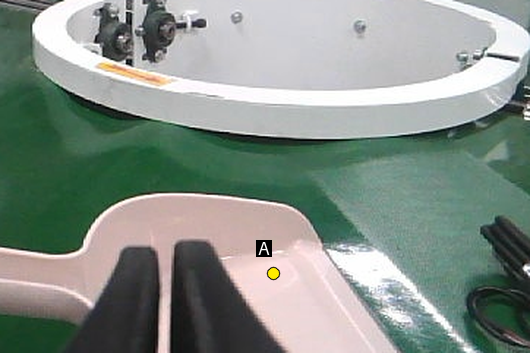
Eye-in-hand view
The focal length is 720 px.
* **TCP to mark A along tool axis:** 0.27 m
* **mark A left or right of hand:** Right
